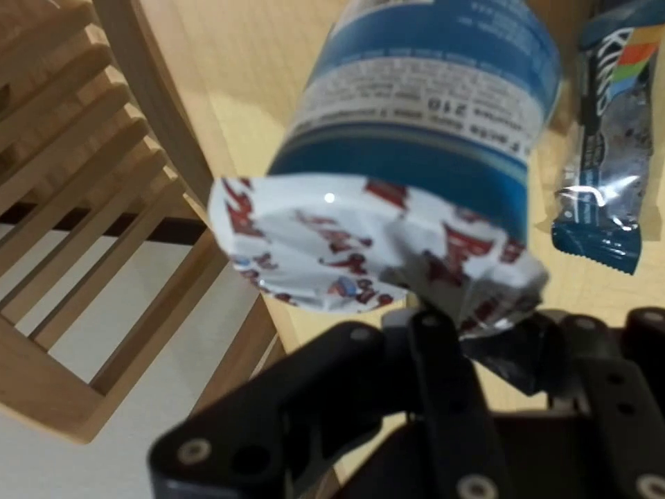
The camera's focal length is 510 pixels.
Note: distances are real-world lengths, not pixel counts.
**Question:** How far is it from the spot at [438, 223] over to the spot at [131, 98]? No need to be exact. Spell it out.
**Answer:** fifty-seven centimetres

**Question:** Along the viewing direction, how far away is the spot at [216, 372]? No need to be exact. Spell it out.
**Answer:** seventy-four centimetres

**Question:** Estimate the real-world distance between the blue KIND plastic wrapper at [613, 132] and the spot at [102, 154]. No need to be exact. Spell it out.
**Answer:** fifty-three centimetres

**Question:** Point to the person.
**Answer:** not in frame

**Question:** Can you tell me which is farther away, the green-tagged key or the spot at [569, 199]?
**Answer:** can't see any green-tagged key

